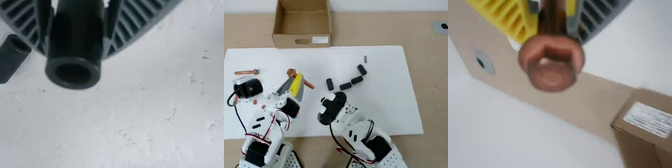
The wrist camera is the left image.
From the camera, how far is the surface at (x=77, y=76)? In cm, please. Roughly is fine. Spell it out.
seven centimetres
